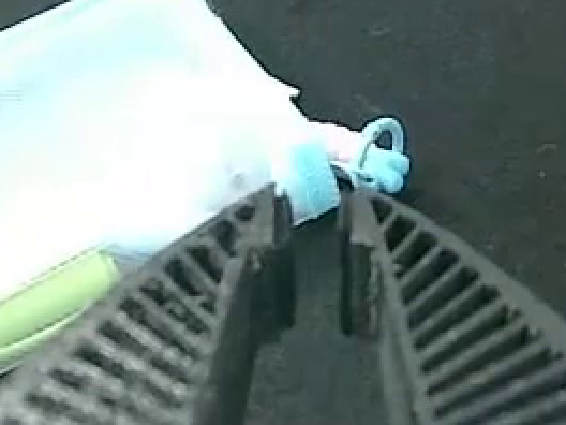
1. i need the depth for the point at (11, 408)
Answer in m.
0.100 meters
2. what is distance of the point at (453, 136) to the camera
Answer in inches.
11.7 inches
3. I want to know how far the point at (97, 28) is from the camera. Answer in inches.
12.3 inches
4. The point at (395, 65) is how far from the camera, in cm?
32.4 centimeters
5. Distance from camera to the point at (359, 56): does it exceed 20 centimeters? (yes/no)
Yes
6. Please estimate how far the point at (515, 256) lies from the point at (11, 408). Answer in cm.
18.8 centimeters
